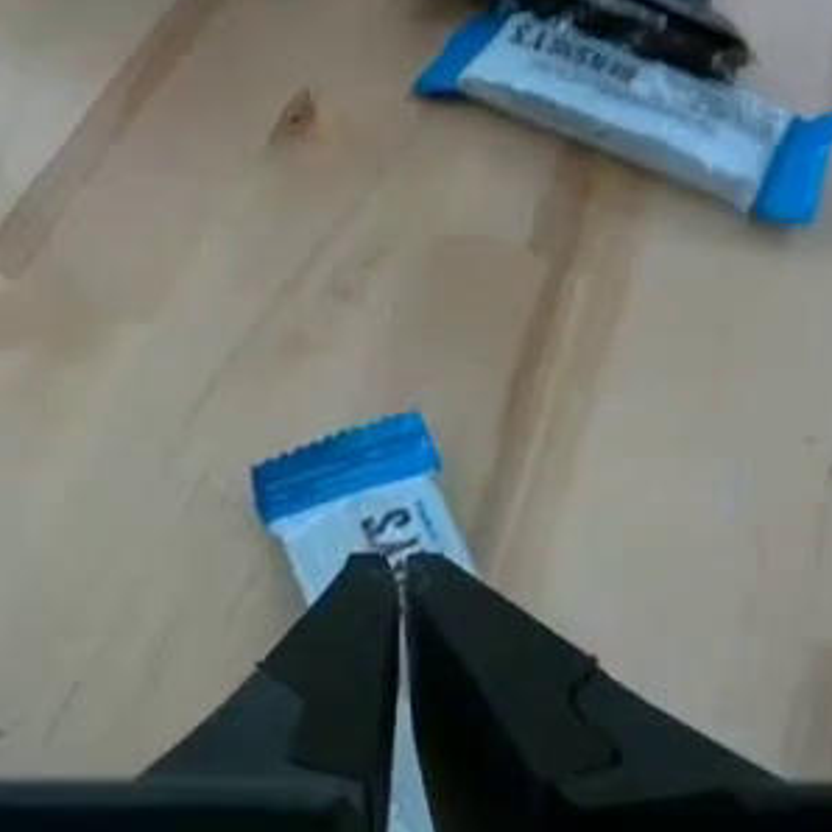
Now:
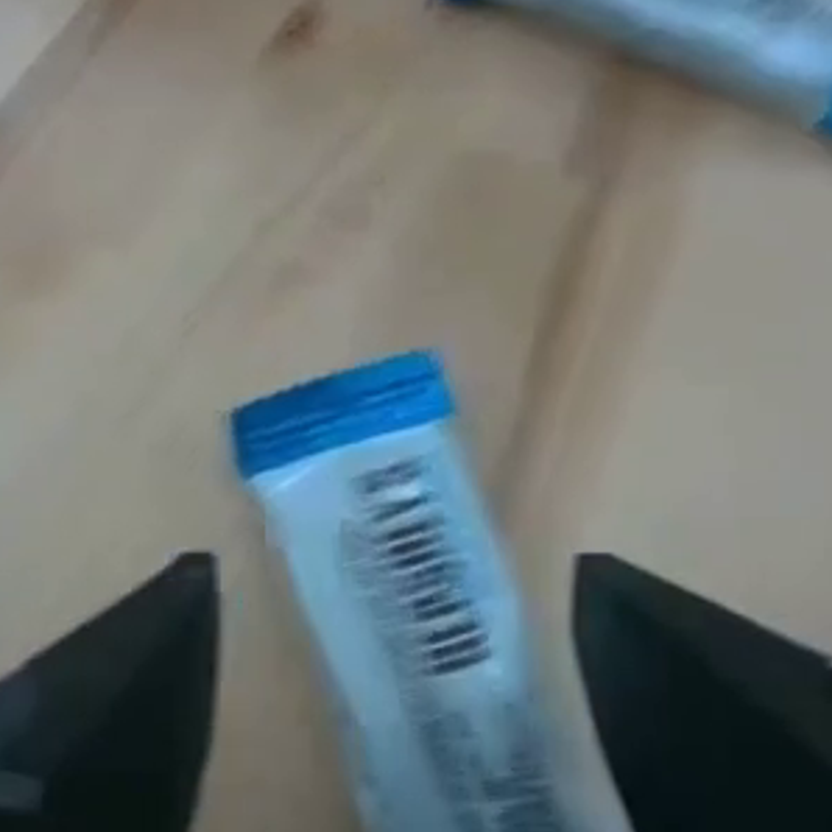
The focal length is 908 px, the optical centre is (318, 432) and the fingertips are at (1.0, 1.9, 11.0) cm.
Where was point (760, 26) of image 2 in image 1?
[693, 129]
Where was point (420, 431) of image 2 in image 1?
[411, 482]
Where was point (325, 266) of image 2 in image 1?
[326, 337]
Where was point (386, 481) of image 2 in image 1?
[384, 525]
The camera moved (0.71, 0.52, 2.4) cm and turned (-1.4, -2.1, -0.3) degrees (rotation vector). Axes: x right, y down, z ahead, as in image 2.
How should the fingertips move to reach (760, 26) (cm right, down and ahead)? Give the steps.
Same point in image 1: (693, 129)
Lens distortion: small
Corrected for the turn = (693, 129) rotated by (1.4, 2.1, 0.3) degrees = (738, 101)
Parallax in y = 101 - 26 = 75 px
Pixels from centre = 101 - 432 = -331 px
Depth = (focal length * move down - pixels from centre * move ahead) / parallax = (908 * 0.52 - (-331) * 2.4) / 75 = (472.16 - (-794.4)) / 75 = 1266.56 / 75 = 16.9 cm
Right of the camera ≈ 8.3 cm
Down from the camera ≈ -7.7 cm
From the fingertips = (right, down, depth) - fingertips = (8.3, -7.7, 16.9) - (1.0, 1.9, 11.0) = (7.3, -9.6, 5.9) cm
Is that point where the fingertips would close? no
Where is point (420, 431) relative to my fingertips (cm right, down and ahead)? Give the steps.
Same point in image 1: (411, 482)
Lens distortion: small
Corrected for the turn = (411, 482) rotated by (1.4, 2.1, 0.3) degrees = (444, 461)
Parallax in y = 461 - 431 = 30 px
Pixels from centre = 461 - 432 = 29 px
Depth = (focal length * move down - pixels from centre * move ahead) / parallax = (908 * 0.52 - 29 * 2.4) / 30 = (472.16 - 69.6) / 30 = 402.56 / 30 = 13.4 cm
Right of the camera = (x - centre x) * depth / focal length = (420 - 318) * 13.4 / 908 = 1.5 cm
Down from the camera = (y - centre y) * depth / focal length = (431 - 432) * 13.4 / 908 = 0.0 cm
From the fingertips = (right, down, depth) - fingertips = (1.5, 0.0, 13.4) - (1.0, 1.9, 11.0) = (0.5, -1.9, 2.4) cm
Is that point where the fingertips would close? no
